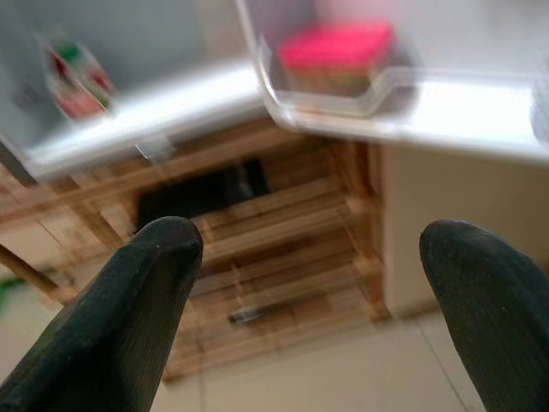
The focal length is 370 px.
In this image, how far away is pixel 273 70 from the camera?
332mm

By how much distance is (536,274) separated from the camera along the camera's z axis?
6.7cm

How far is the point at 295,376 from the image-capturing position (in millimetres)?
843

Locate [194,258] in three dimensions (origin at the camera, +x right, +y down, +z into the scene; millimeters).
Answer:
(-20, 13, 94)

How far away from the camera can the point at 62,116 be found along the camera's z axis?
54.7cm

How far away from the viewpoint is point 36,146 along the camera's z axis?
0.491 m

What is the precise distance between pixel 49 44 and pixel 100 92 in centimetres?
8.5

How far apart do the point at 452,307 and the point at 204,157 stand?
16.88 inches

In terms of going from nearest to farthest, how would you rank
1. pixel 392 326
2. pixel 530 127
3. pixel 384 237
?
pixel 530 127, pixel 384 237, pixel 392 326

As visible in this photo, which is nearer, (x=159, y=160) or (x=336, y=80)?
(x=336, y=80)

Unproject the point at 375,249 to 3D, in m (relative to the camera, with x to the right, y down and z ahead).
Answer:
(0.206, 0.088, 0.741)

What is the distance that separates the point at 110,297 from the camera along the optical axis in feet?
0.209

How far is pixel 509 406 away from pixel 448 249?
0.034 meters

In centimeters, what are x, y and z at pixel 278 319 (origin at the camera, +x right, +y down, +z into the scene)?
(1.1, 27.8, 90.2)

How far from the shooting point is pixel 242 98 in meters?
0.482

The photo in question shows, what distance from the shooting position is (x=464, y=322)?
81 millimetres

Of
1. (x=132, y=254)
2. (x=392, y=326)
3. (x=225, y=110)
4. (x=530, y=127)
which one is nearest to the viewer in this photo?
(x=132, y=254)

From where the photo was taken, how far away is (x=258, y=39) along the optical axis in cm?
32.8

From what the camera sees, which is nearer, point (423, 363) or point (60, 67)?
point (60, 67)

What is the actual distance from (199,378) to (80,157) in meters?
0.624

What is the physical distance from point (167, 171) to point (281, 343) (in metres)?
0.559

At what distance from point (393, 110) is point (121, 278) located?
274mm
